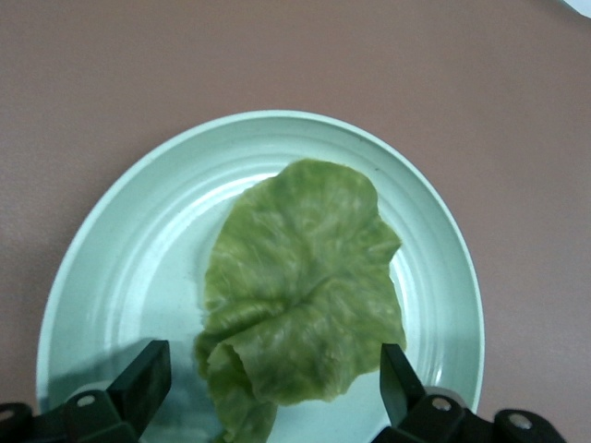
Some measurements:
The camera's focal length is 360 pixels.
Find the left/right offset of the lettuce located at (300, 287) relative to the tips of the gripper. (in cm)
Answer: right: 1.1 cm
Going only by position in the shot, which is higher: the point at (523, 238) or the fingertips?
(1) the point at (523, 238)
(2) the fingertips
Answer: (1) the point at (523, 238)
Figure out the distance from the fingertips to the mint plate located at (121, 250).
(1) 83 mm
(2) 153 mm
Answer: (1) 83 mm
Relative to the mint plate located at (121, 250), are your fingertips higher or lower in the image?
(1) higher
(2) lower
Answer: (2) lower
